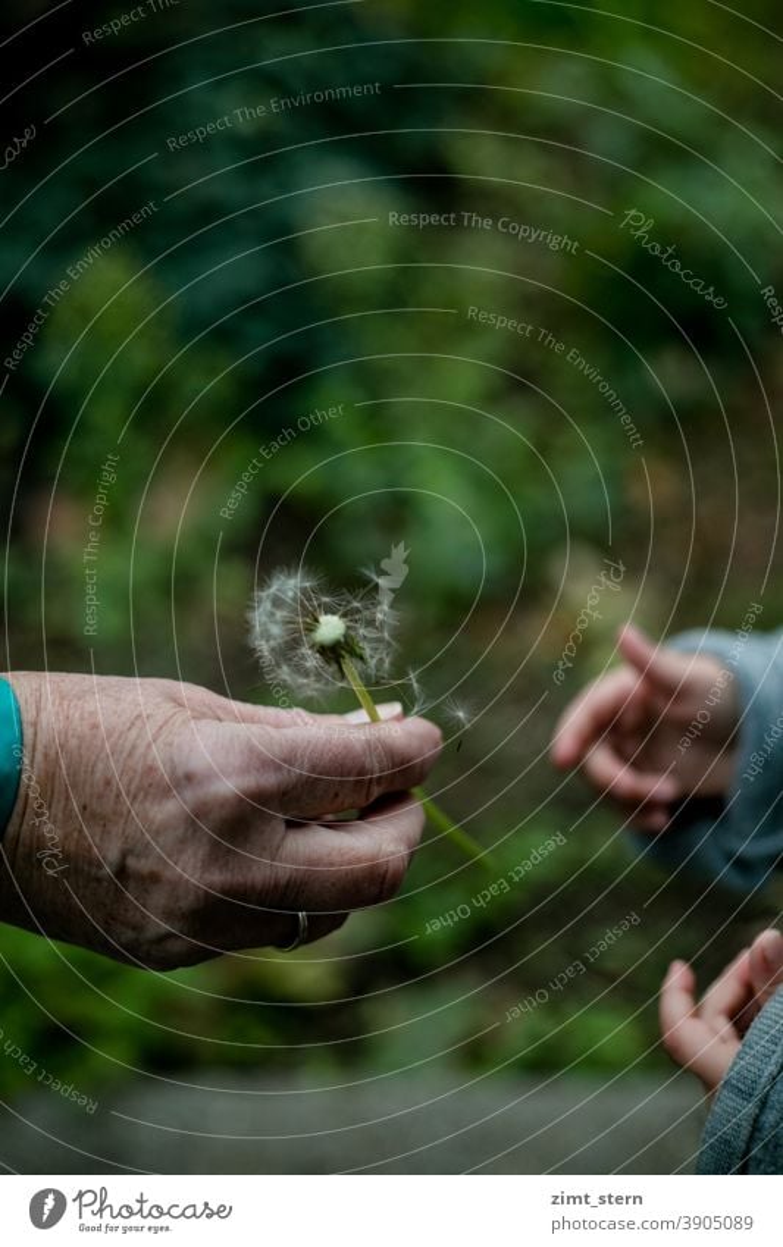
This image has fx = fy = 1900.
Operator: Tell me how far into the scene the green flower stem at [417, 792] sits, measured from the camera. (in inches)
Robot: 25.3 in or so.
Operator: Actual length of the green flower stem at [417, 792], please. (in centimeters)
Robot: Approximately 8.5 cm.
